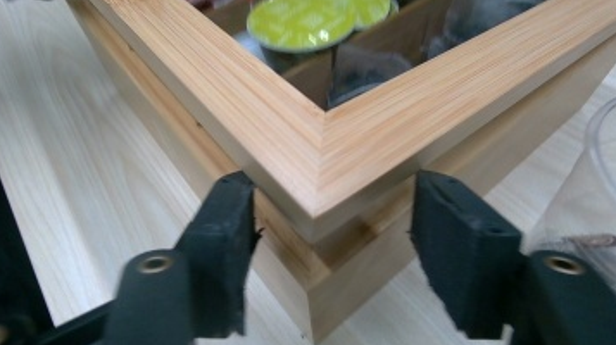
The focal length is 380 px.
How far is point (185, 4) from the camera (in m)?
0.156
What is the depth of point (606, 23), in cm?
14.9
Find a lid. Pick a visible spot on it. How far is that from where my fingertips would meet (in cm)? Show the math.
Where the fingertips would meet: at (331, 194), depth ≈ 11.2 cm
Lid: at (297, 23), depth ≈ 17.4 cm
Ahead = object depth − fingertip depth = 17.4 − 11.2 = 6.2 cm
Right of the fingertips ≈ -1.1 cm
Down from the fingertips ≈ -7.6 cm
Straight-line distance = √(ahead² + right² + down²) = √(6.2² + (-1.1)² + (-7.6)²) = 9.9 cm
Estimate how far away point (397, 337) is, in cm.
16.8
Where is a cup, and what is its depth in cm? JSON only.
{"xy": [603, 223], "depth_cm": 11.4}
